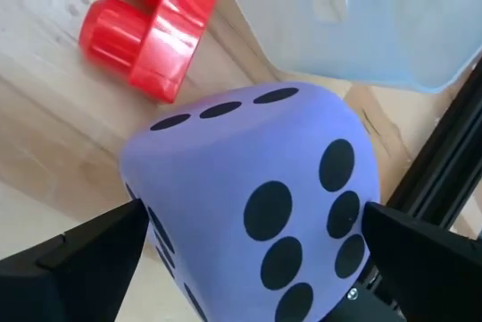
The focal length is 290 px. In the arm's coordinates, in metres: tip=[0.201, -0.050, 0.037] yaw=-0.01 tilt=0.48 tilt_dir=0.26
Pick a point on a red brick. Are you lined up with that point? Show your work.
Red brick: at (144, 40)
Spot straight below the gripper: (256, 211)
Gap right in the image ≈ -0.033 m
Gap up in the image ≈ 0.061 m
Image right, in the arm's axes = (cos(yaw), sin(yaw)) = (cos(-0.01), sin(-0.01)) = (1.000, -0.010)
Image up, in the arm's axes = (-sin(yaw), cos(yaw)) = (0.010, 1.000)
Move = gap right · image right + gap up · image up = -0.033 · (1.000, -0.010) + 0.061 · (0.010, 1.000) = (-0.032, 0.061) m
New position = tip + move = (0.201, -0.050) + (-0.032, 0.061) = (0.169, 0.011) m
Distance to move = √((-0.032)² + 0.061²) = 0.069 m
Lined up (within 0.02 m)? 0.069 ≥ 0.02, so no
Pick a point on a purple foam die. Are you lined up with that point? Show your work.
Purple foam die: at (246, 197)
Spot straight below the gripper: (256, 211)
Gap right in the image ≈ -0.018 m
Gap up in the image ≈ 0.016 m
Image right, in the arm's axes = (cos(yaw), sin(yaw)) = (cos(-0.01), sin(-0.01)) = (1.000, -0.010)
Image up, in the arm's axes = (-sin(yaw), cos(yaw)) = (0.010, 1.000)
Move = gap right · image right + gap up · image up = -0.018 · (1.000, -0.010) + 0.016 · (0.010, 1.000) = (-0.018, 0.016) m
New position = tip + move = (0.201, -0.050) + (-0.018, 0.016) = (0.183, -0.034) m
Distance to move = √((-0.018)² + 0.016²) = 0.024 m
Lined up (within 0.02 m)? 0.024 ≥ 0.02, so no
